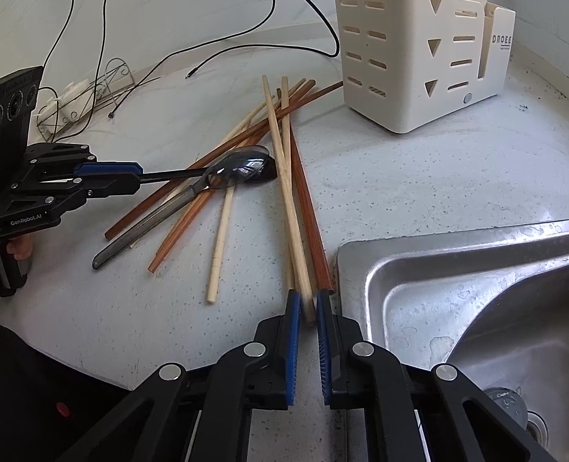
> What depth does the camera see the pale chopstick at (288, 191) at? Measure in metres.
About 0.168 metres.
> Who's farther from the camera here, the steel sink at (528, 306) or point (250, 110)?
Point (250, 110) is further.
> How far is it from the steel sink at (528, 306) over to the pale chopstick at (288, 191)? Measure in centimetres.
roughly 20.2 centimetres
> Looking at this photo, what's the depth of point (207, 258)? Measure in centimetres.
The camera is 16.4 centimetres from point (207, 258).
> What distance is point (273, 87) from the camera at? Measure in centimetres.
Around 29.8 centimetres.
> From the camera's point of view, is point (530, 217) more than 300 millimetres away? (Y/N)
N.
